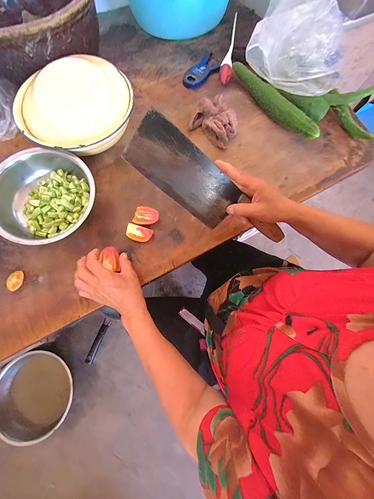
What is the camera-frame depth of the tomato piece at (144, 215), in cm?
44.8
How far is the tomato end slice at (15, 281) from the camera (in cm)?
40.6
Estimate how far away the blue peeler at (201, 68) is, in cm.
57.1
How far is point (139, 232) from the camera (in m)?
0.418
